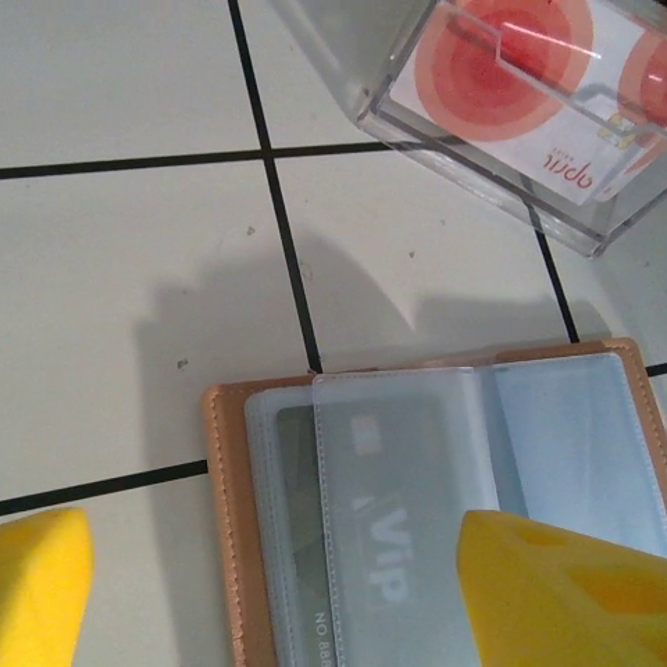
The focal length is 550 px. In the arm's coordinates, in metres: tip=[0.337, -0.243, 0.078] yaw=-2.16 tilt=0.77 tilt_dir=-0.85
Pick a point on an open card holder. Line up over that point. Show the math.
Open card holder: pixel (227, 528)
Going straight down, the gripper lands at: (218, 520)
Gap right in the picture ≈ 0.003 m
Gap up in the picture ≈ -0.003 m
Picture right, in the arm's axes = (cos(yaw), sin(yaw)) = (cos(-2.16), sin(-2.16)) = (-0.556, -0.831)
Picture up, in the arm's axes = (-sin(yaw), cos(yaw)) = (0.831, -0.556)
Move = gap right * picture right + gap up * picture up = 0.003 * (-0.556, -0.831) + (-0.003) * (0.831, -0.556) = (-0.004, -0.001) m
New position = tip + move = (0.337, -0.243) + (-0.004, -0.001) = (0.333, -0.244) m
Distance to move = sqrt((-0.004)^2 + (-0.001)^2) = 0.004 m
Lined up before the move (within 0.02 m)? 0.004 < 0.02, so yes
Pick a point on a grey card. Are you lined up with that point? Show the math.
Grey card: pixel (380, 528)
Going straight down, the gripper lands at: (218, 520)
Gap right in the picture ≈ 0.046 m
Gap up in the picture ≈ -0.003 m
Picture right, in the arm's axes = (cos(yaw), sin(yaw)) = (cos(-2.16), sin(-2.16)) = (-0.556, -0.831)
Picture up, in the arm's axes = (-sin(yaw), cos(yaw)) = (0.831, -0.556)
Move = gap right * picture right + gap up * picture up = 0.046 * (-0.556, -0.831) + (-0.003) * (0.831, -0.556) = (-0.028, -0.037) m
New position = tip + move = (0.337, -0.243) + (-0.028, -0.037) = (0.309, -0.280) m
Distance to move = sqrt((-0.028)^2 + (-0.037)^2) = 0.046 m
Lined up (within 0.02 m)? 0.046 >= 0.02, so no
